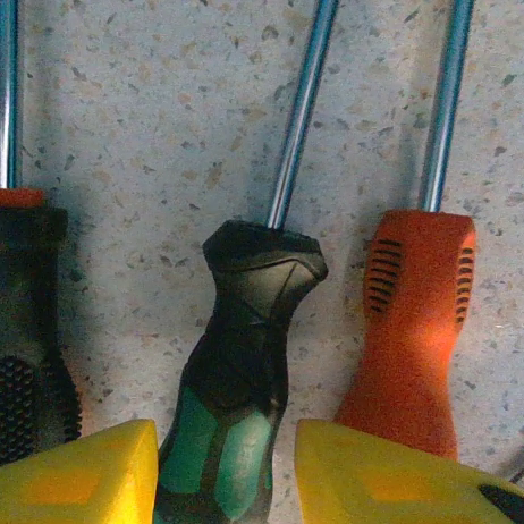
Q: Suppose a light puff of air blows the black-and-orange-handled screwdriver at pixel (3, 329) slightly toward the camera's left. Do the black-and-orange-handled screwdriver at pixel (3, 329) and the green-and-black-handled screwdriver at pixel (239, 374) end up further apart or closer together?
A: Further apart
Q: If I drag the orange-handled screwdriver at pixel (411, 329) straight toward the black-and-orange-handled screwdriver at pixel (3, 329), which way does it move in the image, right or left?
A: Left
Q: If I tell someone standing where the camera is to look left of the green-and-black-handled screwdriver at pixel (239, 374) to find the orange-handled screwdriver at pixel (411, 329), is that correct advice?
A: No
